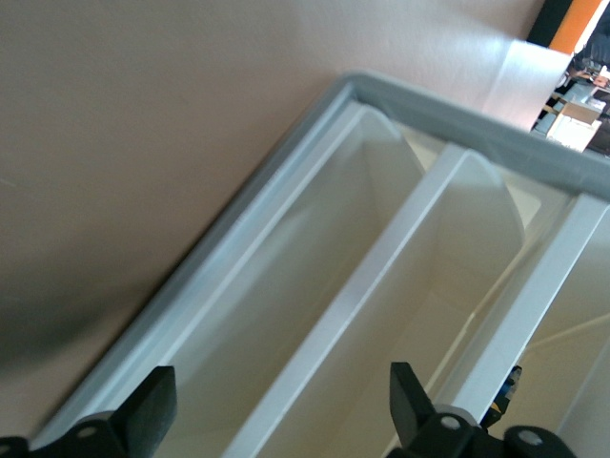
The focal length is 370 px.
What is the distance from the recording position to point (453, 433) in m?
0.099

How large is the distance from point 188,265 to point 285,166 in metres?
0.076

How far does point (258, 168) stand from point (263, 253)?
49 millimetres

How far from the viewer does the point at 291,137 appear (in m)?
0.212

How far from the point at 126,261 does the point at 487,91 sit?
51.0 cm

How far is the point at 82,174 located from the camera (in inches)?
5.23

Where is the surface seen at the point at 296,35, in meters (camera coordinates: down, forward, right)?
(-0.095, 0.178, -0.005)

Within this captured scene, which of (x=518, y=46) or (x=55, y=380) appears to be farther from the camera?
(x=518, y=46)

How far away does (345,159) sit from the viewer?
0.748ft

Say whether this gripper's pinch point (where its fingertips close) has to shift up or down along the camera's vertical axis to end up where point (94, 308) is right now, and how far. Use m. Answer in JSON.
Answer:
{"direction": "up", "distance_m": 0.027}

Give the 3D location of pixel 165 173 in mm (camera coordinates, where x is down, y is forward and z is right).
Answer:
(-26, 161, -62)

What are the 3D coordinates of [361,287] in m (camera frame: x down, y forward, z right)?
(0.025, 0.172, 0.025)

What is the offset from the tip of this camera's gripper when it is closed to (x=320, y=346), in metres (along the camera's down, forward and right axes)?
(-0.012, 0.001, 0.016)

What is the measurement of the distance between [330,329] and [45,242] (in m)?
0.119

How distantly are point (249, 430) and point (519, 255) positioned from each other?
0.165 m

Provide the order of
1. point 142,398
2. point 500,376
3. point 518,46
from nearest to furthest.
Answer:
point 142,398
point 500,376
point 518,46

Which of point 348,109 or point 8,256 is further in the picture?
point 348,109

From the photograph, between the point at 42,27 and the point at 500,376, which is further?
the point at 500,376

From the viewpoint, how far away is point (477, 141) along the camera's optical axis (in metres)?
0.191

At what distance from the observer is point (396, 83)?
0.671 ft

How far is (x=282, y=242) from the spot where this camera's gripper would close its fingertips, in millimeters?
84

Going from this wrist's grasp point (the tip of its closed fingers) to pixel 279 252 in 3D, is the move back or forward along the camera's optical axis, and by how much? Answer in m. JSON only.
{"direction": "forward", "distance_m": 0.065}

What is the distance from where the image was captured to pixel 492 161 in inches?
7.72

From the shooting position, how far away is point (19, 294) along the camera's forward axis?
0.454 ft

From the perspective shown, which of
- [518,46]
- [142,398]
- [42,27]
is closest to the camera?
[42,27]

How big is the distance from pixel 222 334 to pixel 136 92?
14.5cm

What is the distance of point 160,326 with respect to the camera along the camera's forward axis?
0.192 meters
